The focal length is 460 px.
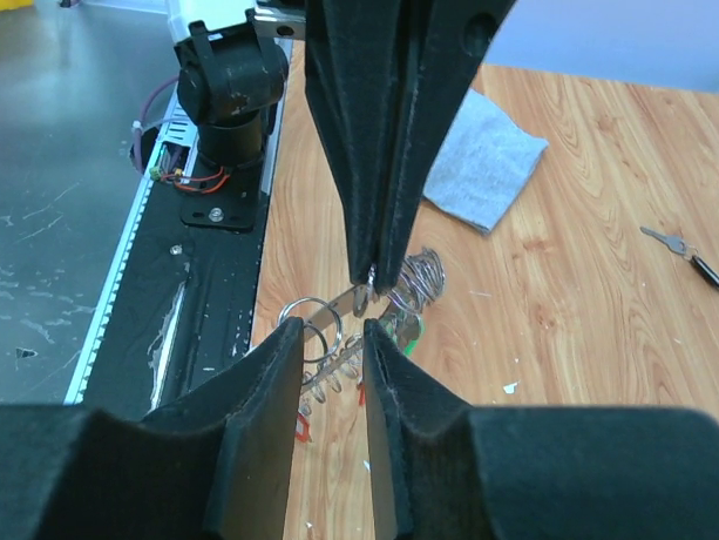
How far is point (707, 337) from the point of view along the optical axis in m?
0.457

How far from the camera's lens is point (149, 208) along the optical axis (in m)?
0.438

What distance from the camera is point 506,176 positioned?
511 mm

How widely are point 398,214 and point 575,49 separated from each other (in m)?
0.732

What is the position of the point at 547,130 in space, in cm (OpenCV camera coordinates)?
(24.5, -18.2, 59.7)

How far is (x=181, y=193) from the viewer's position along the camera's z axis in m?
0.453

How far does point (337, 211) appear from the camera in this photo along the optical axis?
474 mm

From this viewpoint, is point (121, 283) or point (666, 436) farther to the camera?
point (121, 283)

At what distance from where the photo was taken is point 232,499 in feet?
0.204

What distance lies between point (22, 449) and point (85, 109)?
1.899ft

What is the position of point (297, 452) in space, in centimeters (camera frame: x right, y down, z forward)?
(-4.7, 13.8, 34.4)

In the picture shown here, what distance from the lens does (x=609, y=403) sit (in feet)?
1.325

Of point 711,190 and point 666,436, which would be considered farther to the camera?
point 711,190

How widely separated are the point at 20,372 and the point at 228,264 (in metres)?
0.180

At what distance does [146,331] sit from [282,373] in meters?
0.316

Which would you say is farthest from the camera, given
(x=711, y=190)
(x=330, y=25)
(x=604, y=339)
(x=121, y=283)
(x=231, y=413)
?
(x=711, y=190)

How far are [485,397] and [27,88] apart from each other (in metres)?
0.585

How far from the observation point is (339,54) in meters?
0.108

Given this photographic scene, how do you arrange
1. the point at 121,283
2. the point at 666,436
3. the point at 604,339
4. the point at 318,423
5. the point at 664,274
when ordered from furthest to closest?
1. the point at 664,274
2. the point at 604,339
3. the point at 121,283
4. the point at 318,423
5. the point at 666,436

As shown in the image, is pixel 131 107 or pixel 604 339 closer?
pixel 604 339

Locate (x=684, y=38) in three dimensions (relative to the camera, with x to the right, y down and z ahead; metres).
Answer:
(0.491, -0.350, 0.691)

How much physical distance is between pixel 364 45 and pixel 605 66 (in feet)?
2.566

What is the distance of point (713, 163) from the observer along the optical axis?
0.612 m
